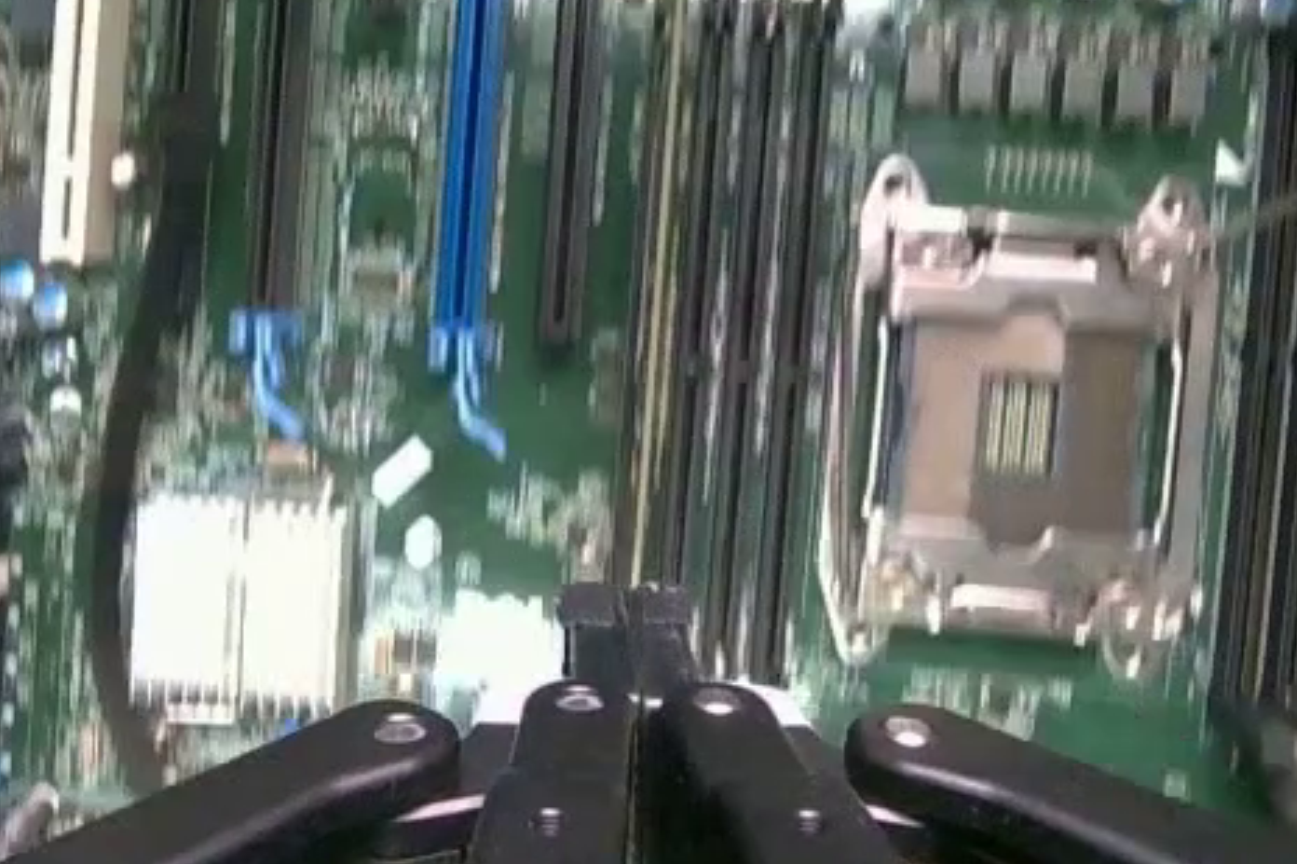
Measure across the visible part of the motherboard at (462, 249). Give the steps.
Physical size: about 26.4 cm
Endpoints: (4, 253), (1257, 244)
Size in the image = sqrt((1257 - 4)^2 + (253 - 244)^2) = 1253 px
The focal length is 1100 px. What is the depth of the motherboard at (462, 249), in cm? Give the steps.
Depth = focal length * physical size / size in the image = 1100 * 26.4 / 1253 = 23.2 cm
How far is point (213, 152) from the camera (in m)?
0.22
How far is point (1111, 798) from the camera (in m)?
0.09
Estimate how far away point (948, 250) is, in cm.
22.3
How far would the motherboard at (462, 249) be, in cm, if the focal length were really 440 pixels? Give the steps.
Depth = focal length * physical size / size in the image = 440 * 26.4 / 1253 = 9.3 cm
